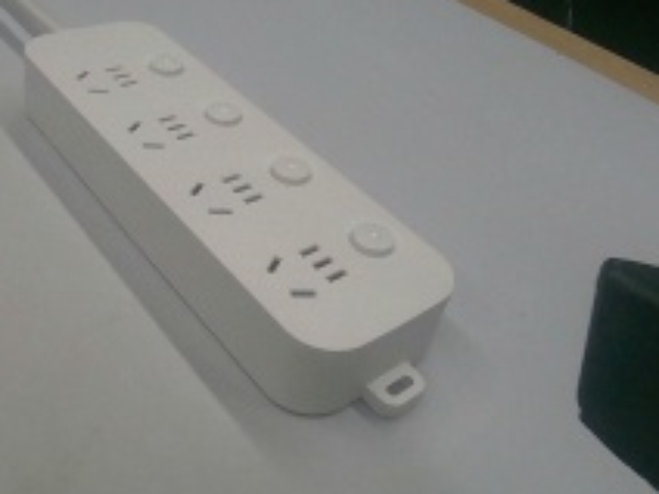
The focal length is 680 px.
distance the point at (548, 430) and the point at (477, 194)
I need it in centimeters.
I'd say 12.6 cm.
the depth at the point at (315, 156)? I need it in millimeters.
Estimated at 258 mm.
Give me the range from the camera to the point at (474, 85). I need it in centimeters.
Around 40.9 cm.
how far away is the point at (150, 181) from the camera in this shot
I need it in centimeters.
Depth: 22.4 cm.
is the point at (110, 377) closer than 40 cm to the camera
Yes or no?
Yes
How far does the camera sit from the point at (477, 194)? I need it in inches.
12.8 in.
